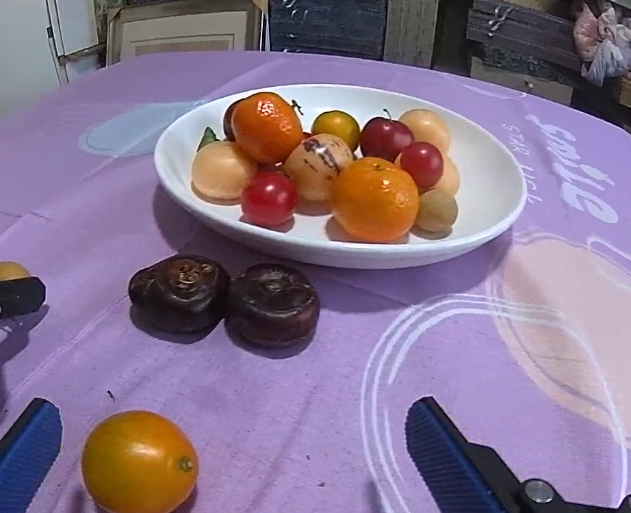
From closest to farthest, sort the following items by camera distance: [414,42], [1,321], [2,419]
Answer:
[2,419] → [1,321] → [414,42]

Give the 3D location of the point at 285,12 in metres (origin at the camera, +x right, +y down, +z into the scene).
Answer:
(-0.065, -0.826, 1.254)

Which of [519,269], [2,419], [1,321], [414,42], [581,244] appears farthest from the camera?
[414,42]

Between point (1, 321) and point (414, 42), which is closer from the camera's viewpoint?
point (1, 321)

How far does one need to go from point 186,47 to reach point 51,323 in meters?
1.382

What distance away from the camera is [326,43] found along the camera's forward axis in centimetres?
129.1

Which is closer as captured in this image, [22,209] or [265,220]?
[265,220]

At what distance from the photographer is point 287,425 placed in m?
0.155

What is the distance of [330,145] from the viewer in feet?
0.781

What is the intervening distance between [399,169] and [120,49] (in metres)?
1.548

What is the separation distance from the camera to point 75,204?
276 mm

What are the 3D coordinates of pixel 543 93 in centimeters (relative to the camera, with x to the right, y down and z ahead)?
(74.1, -51.2, 112.0)

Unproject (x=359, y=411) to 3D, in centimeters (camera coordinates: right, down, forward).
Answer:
(2.0, 6.2, 16.3)

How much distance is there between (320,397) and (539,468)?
10.2cm

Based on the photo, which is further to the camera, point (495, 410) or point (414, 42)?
point (414, 42)

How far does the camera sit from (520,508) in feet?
0.219

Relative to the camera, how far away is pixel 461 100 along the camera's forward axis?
1.666ft

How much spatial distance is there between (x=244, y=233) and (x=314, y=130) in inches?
5.39

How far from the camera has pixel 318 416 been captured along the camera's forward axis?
0.160m

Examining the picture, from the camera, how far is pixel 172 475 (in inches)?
4.21

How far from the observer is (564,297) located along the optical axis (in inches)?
8.81

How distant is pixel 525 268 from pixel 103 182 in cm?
31.3

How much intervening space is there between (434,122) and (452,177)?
0.070 metres
